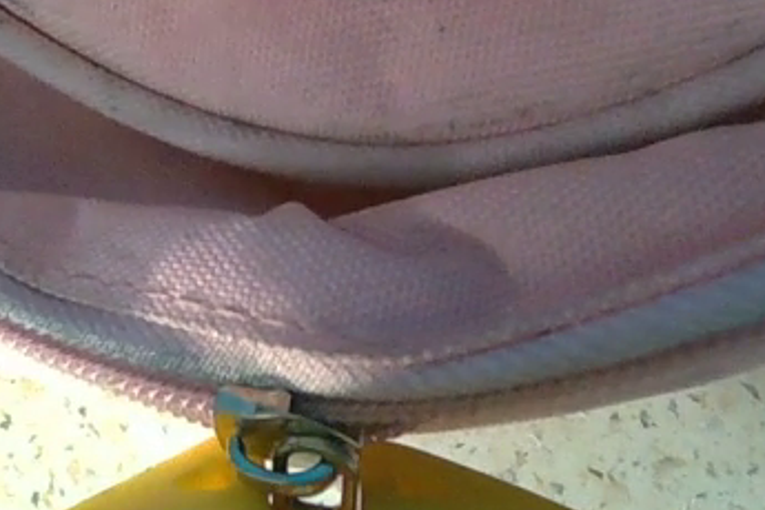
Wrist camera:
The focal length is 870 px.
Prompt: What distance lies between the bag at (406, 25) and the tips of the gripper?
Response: Something like 5.0 cm.

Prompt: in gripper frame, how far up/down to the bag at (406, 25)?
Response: Move 4.5 cm up.

